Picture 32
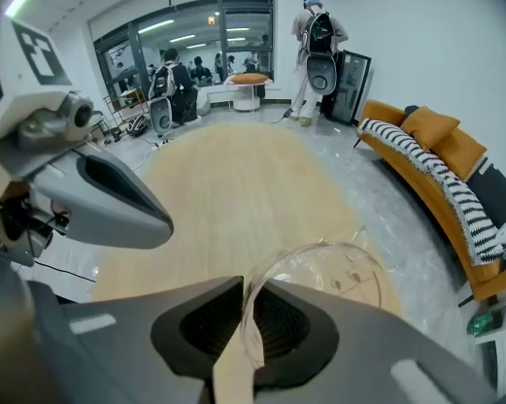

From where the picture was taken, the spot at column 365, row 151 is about 1280 mm away.
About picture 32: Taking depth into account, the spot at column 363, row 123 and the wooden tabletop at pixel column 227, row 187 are 1443 mm apart.
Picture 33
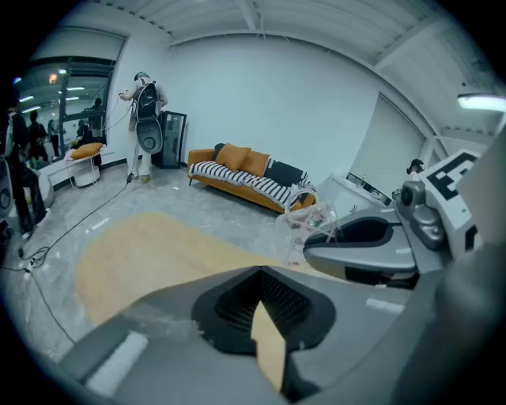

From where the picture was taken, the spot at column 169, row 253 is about 336 mm away.
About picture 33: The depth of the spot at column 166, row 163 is 1826 mm.
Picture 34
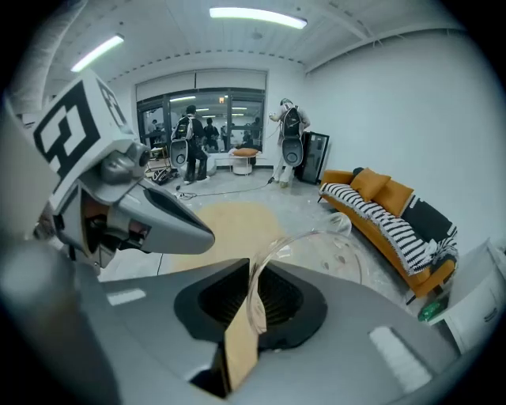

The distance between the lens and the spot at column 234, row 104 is 2412 mm.
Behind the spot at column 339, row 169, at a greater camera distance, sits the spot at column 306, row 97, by 431 mm.
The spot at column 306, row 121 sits 1492 mm from the camera.
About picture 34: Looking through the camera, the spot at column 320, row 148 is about 1959 mm away.
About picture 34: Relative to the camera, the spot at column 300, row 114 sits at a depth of 1420 mm.
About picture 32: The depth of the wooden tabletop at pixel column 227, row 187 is 292 mm.
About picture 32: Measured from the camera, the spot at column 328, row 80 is 1171 mm away.
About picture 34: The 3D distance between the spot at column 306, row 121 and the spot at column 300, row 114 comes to 163 mm.
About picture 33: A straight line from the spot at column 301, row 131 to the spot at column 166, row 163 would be 2308 mm long.
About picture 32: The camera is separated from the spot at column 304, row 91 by 1427 mm.
